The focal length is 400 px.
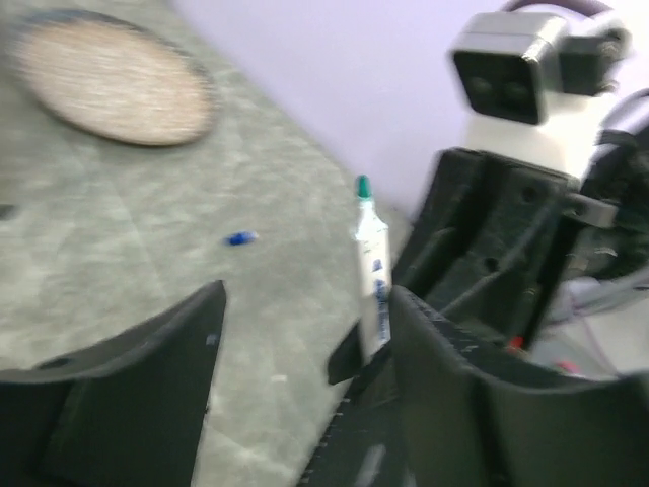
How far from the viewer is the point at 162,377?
0.09 meters

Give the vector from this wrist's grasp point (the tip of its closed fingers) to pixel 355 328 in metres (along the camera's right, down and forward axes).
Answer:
(0.020, 0.019, 0.030)

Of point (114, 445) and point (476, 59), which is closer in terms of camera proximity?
point (114, 445)

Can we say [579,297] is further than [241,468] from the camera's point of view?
Yes

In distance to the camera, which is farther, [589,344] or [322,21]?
[589,344]

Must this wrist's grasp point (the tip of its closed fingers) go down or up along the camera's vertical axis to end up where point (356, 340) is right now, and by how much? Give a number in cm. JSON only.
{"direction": "down", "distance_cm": 2.4}

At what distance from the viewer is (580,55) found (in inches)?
5.90

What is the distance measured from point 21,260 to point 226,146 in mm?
327

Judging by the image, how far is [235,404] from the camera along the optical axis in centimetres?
40.9

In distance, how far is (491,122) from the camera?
0.20 meters

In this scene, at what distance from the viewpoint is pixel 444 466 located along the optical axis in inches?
3.15

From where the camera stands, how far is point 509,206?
16.7 centimetres

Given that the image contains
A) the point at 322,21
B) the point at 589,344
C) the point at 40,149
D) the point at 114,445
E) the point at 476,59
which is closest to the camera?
the point at 114,445

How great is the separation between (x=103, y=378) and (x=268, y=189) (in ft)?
1.85

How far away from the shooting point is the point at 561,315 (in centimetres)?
74.5

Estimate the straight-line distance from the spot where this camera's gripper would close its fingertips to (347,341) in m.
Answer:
0.04

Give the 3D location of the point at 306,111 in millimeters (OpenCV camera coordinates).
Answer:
(-33, -271, 795)

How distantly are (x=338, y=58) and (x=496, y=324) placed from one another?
653 mm

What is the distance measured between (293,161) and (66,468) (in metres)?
0.65

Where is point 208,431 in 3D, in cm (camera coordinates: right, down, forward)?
(-11.1, 17.9, 38.1)

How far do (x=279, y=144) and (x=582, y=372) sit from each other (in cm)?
75.7

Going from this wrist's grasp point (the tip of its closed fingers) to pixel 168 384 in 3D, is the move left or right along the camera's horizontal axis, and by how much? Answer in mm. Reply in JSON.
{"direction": "left", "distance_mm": 31}

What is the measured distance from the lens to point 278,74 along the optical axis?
0.78m

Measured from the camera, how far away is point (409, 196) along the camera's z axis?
797mm

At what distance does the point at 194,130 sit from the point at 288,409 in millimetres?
411

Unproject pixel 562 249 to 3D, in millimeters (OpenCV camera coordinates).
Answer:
(108, 1, 178)

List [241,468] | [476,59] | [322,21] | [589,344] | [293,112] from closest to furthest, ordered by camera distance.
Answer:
[476,59] < [241,468] < [322,21] < [293,112] < [589,344]
